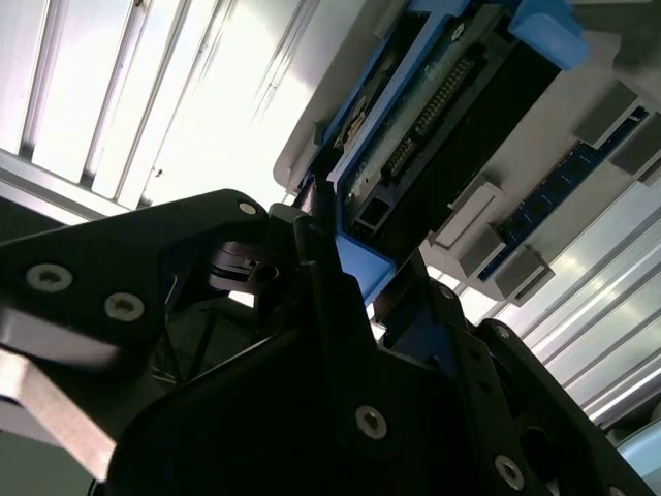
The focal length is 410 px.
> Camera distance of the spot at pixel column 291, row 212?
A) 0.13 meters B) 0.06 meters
A
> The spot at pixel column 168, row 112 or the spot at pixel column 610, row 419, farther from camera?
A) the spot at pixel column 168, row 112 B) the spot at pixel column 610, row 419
B
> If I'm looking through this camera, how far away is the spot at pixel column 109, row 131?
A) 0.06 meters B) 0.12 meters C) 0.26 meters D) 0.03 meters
C
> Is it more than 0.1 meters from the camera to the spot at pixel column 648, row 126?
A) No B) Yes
B
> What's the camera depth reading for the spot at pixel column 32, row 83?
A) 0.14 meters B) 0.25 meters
B
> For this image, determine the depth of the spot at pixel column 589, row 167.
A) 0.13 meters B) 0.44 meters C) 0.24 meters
C
